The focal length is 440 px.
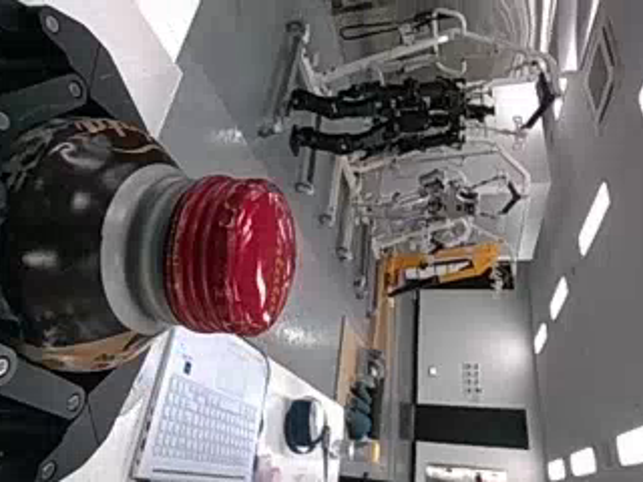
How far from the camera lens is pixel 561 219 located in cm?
643.5

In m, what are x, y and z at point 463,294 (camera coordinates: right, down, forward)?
(2.928, 1.100, 8.864)

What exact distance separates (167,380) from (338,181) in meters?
3.44

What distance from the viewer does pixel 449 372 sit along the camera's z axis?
830.4 cm

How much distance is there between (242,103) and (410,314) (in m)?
7.20

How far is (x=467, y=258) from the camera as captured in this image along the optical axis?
572.5 cm

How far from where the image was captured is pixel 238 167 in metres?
2.42

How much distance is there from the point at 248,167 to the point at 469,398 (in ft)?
23.63

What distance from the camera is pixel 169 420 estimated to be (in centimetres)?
66.7

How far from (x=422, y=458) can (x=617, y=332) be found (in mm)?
4763

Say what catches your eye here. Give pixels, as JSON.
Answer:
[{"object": "red-capped bottle", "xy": [230, 254]}]

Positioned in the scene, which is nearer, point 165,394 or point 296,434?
point 165,394

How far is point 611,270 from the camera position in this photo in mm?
4520

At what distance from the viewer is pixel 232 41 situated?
96.00 inches

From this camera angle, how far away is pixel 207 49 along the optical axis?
7.215 feet

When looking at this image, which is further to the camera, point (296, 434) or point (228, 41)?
point (228, 41)

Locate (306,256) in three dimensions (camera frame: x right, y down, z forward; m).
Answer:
(-0.110, 0.114, 3.336)

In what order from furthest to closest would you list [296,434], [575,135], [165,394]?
[575,135] > [296,434] > [165,394]
